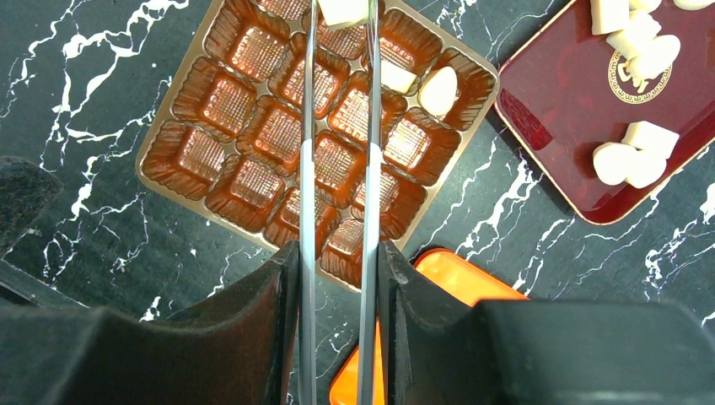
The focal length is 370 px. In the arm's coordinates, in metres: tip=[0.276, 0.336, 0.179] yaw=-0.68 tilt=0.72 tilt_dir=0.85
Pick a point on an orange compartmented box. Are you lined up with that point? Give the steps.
Orange compartmented box: pixel (219, 152)
Spot straight below the gripper: (339, 203)
Offset right in the picture ≈ -0.091 m
Offset up in the picture ≈ 0.038 m
Picture right, in the arm's axes = (cos(yaw), sin(yaw)) = (cos(-0.68), sin(-0.68)) = (0.778, -0.629)
Picture up, in the arm's axes = (-sin(yaw), cos(yaw)) = (0.629, 0.778)
Move = offset right × picture right + offset up × picture up = -0.091 × (0.778, -0.629) + 0.038 × (0.629, 0.778) = (-0.047, 0.087) m
Goal = tip + move = (0.276, 0.336) + (-0.047, 0.087) = (0.229, 0.423) m
Length of the move = √((-0.047)² + 0.087²) = 0.099 m
Lined up (within 0.02 m)? 0.099 ≥ 0.02, so no
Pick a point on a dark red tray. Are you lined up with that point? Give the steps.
Dark red tray: pixel (569, 105)
Spot straight below the gripper: (339, 203)
Offset right in the picture ≈ 0.193 m
Offset up in the picture ≈ 0.076 m
Picture right, in the arm's axes = (cos(yaw), sin(yaw)) = (cos(-0.68), sin(-0.68)) = (0.778, -0.629)
Picture up, in the arm's axes = (-sin(yaw), cos(yaw)) = (0.629, 0.778)
Move = offset right × picture right + offset up × picture up = 0.193 × (0.778, -0.629) + 0.076 × (0.629, 0.778) = (0.198, -0.062) m
Goal = tip + move = (0.276, 0.336) + (0.198, -0.062) = (0.474, 0.274) m
Length of the move = √(0.198² + (-0.062)²) = 0.207 m
Lined up (within 0.02 m)? 0.207 ≥ 0.02, so no
